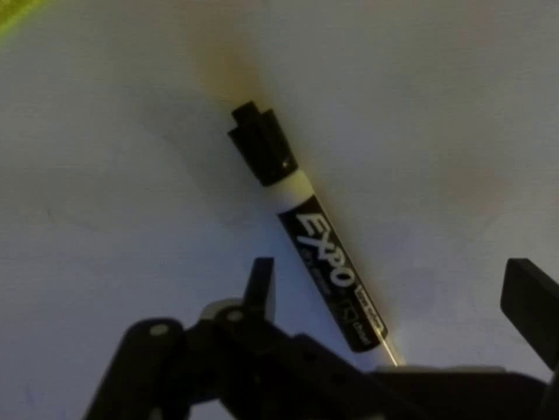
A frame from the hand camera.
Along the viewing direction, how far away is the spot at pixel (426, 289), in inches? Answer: 6.9 inches
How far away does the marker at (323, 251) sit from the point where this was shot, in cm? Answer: 16.3 centimeters
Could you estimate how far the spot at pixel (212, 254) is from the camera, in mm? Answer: 176 millimeters
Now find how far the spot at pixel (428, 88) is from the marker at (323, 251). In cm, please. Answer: 7.2 centimeters
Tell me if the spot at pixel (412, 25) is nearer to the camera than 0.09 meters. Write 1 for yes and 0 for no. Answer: 0
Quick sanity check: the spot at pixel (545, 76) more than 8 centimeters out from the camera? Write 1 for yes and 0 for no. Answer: 1
